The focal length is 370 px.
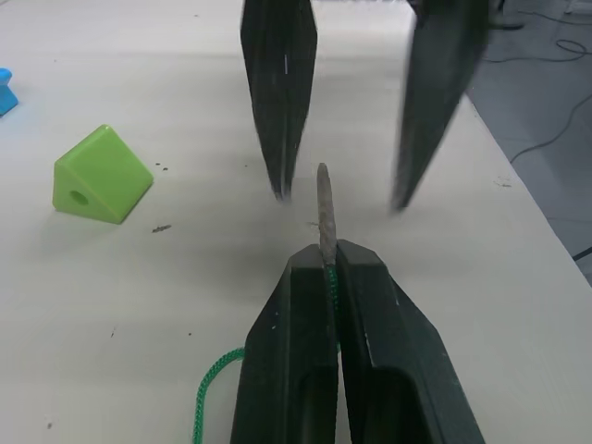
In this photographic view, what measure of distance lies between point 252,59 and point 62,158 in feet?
0.291

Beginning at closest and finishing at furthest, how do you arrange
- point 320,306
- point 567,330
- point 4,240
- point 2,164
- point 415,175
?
1. point 320,306
2. point 415,175
3. point 567,330
4. point 4,240
5. point 2,164

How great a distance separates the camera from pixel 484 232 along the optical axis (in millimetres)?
149

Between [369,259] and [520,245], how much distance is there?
95 millimetres

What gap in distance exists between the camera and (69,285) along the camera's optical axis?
12.9 centimetres

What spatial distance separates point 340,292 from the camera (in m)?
0.082

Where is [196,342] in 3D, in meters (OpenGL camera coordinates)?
(-0.031, -0.038, -0.114)

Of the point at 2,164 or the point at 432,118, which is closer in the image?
the point at 432,118

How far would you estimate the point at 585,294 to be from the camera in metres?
0.129

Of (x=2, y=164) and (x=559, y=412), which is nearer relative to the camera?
(x=559, y=412)

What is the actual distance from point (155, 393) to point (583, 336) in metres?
0.135

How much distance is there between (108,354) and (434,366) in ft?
0.317

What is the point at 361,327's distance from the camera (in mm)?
66

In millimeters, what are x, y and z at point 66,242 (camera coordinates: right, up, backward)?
(-91, -9, -143)

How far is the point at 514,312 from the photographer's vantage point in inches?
4.84

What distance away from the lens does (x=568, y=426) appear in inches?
3.85

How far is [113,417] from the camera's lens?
9.9cm

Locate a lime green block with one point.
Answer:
(102,176)
